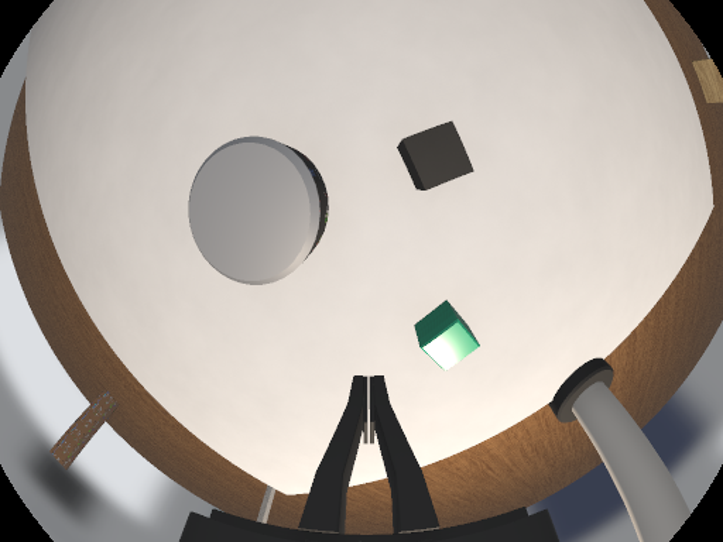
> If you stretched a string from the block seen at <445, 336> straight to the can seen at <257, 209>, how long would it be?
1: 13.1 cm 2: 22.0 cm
1: 13.1 cm
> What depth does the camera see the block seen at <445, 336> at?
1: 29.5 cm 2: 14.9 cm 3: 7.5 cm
2: 14.9 cm
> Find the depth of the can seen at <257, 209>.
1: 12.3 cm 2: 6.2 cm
1: 12.3 cm
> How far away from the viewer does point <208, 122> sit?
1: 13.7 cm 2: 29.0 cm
1: 13.7 cm
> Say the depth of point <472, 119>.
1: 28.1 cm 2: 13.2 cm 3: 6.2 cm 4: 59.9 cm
2: 13.2 cm
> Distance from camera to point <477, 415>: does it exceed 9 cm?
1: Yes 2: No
1: Yes
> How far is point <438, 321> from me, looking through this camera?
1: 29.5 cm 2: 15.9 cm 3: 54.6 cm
2: 15.9 cm
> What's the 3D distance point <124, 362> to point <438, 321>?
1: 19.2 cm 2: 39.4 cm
2: 39.4 cm
